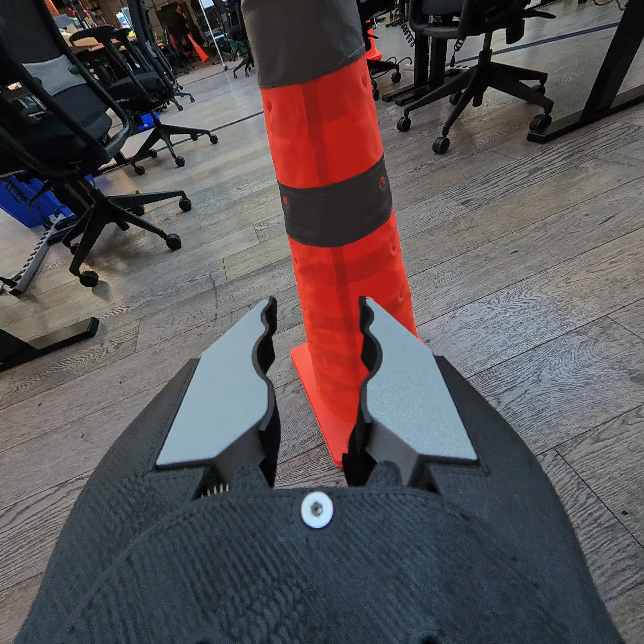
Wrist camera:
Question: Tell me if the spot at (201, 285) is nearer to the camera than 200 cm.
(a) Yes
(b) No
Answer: (a) Yes

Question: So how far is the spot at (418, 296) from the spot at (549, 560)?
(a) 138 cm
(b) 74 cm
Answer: (b) 74 cm

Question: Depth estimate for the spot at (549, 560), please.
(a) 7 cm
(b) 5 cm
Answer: (b) 5 cm

